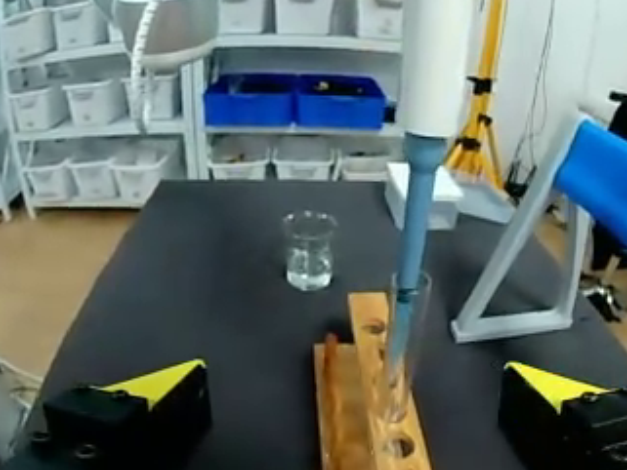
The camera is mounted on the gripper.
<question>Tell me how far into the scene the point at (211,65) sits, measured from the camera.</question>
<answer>I'd estimate 2.1 m.</answer>
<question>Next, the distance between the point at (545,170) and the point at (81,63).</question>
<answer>2.6 m</answer>
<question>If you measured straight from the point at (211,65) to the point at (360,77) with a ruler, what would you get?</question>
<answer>About 0.9 m.</answer>
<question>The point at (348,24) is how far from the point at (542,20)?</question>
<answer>It comes to 1.3 m.</answer>
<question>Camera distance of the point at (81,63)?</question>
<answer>Depth: 2.1 m.</answer>
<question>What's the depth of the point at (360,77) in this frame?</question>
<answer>The camera is 2.3 m from the point at (360,77).</answer>
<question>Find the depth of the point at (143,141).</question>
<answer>Approximately 2.2 m.</answer>
